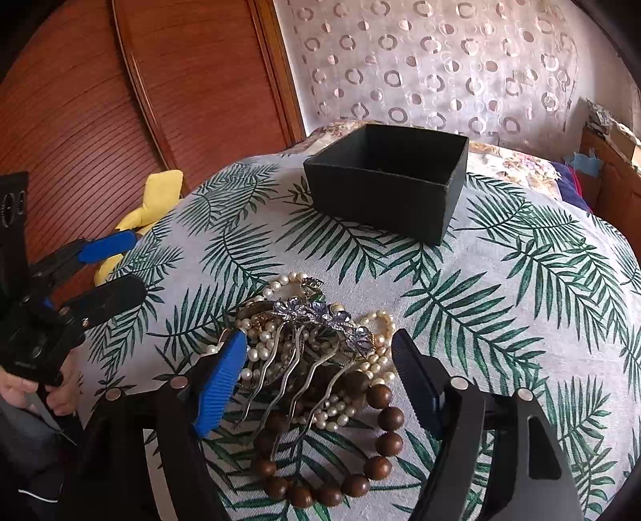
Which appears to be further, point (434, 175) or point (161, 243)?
point (161, 243)

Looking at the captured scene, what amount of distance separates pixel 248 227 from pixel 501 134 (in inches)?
80.41

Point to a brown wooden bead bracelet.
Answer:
[361,453]

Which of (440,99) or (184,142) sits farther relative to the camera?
(440,99)

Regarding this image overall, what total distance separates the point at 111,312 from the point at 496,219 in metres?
0.301

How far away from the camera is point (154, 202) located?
0.513 meters

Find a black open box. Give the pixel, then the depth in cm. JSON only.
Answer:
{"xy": [389, 180], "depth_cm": 16.5}

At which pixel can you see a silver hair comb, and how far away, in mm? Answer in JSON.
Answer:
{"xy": [305, 353], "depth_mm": 132}

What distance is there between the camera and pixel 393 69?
134.9cm

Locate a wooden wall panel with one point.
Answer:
[120,100]

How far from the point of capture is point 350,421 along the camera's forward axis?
11.3 cm

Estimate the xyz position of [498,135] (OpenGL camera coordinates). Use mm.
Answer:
(1372, 1029, -1297)

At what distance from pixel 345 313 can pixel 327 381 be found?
0.143ft

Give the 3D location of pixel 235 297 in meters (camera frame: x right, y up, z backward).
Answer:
(-0.068, -0.022, -0.191)

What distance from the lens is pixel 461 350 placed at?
12.5 cm

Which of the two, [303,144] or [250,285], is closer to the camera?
[250,285]

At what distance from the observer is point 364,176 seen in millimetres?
175

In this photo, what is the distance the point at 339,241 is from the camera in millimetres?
210

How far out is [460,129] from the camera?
145.6 centimetres

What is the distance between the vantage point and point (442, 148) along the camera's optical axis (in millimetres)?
219

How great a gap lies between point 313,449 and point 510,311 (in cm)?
15.2
